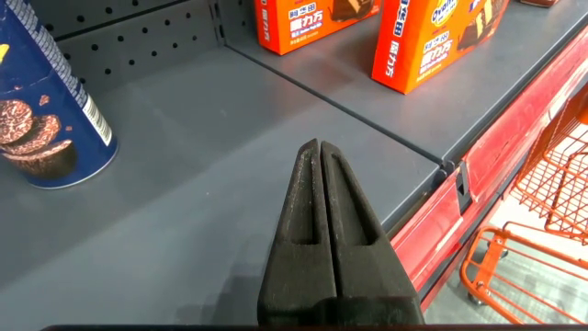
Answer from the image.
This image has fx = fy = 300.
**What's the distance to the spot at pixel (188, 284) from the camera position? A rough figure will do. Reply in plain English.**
The distance between the lens and the spot at pixel (188, 284) is 169 mm.

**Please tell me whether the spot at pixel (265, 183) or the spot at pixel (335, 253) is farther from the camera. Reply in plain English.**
Of the spot at pixel (265, 183) and the spot at pixel (335, 253), the more remote from the camera is the spot at pixel (265, 183).

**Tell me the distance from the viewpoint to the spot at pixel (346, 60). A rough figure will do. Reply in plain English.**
In camera coordinates, the spot at pixel (346, 60) has a depth of 328 mm.

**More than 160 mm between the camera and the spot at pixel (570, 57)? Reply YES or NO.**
YES

